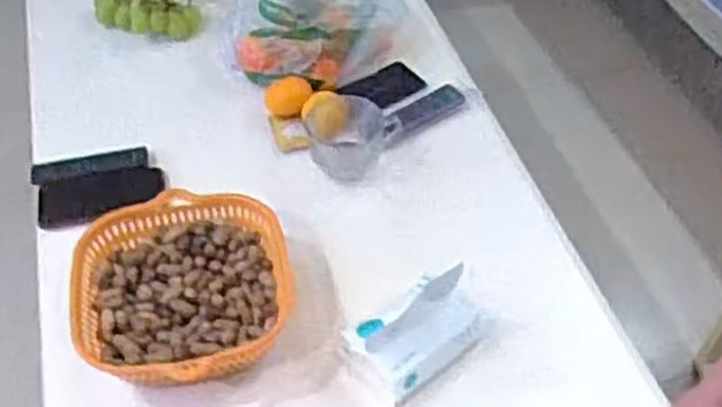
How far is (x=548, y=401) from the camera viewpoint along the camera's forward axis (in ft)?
2.968

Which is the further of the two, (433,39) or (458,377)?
(433,39)

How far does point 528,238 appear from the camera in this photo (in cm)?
105.2

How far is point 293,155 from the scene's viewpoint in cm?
114.3

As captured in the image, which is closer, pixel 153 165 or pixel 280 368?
pixel 280 368

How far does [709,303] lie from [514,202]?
0.948 m

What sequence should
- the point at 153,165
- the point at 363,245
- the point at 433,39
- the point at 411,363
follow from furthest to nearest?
the point at 433,39 > the point at 153,165 > the point at 363,245 > the point at 411,363

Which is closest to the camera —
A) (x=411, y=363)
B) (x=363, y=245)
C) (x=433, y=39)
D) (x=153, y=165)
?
(x=411, y=363)

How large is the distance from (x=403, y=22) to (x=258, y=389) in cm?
61.3

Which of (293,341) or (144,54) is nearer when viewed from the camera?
(293,341)

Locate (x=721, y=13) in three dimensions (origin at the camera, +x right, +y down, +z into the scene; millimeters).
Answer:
(662, -349, 1541)

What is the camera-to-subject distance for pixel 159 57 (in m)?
1.297

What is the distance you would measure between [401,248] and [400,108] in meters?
0.245

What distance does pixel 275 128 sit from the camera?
1.207 m

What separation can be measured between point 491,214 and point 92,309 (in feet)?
1.630

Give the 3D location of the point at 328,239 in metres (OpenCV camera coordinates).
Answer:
(-0.040, 0.045, 1.032)

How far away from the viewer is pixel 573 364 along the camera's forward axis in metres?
0.930

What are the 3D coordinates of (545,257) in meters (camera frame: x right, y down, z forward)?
(0.228, 0.066, 1.033)

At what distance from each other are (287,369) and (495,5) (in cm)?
134.5

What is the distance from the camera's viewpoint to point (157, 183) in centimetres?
113.8

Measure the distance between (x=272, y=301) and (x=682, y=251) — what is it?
1.186 m

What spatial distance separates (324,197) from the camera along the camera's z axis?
107.2cm

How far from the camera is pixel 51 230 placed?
106.0cm
